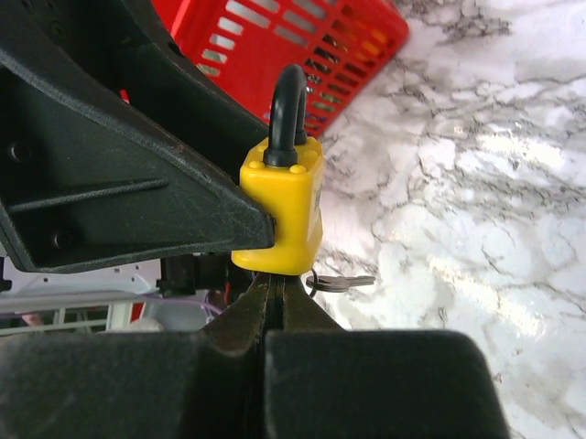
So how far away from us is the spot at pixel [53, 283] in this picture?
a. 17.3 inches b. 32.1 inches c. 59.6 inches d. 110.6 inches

a

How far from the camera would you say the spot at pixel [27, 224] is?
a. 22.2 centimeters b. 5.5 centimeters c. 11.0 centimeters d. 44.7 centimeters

c

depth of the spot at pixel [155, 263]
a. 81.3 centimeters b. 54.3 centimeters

b

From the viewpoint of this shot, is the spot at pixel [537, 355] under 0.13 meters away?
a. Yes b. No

b

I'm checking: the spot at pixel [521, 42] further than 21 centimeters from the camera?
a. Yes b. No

a

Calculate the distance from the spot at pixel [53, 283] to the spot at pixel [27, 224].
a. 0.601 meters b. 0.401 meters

b

